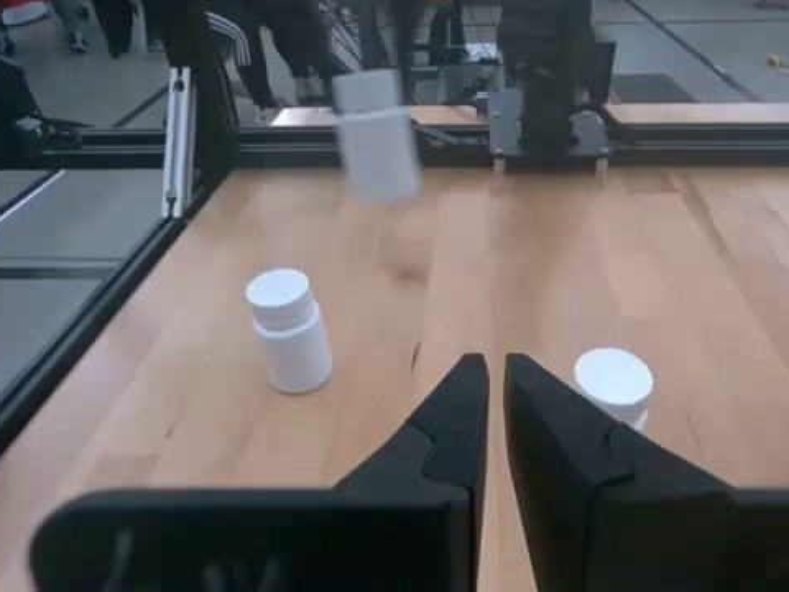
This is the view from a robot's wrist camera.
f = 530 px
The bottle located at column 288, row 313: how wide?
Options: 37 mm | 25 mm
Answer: 37 mm
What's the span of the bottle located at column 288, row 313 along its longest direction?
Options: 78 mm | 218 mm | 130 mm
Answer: 78 mm
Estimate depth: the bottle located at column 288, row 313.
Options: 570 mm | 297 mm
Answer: 297 mm
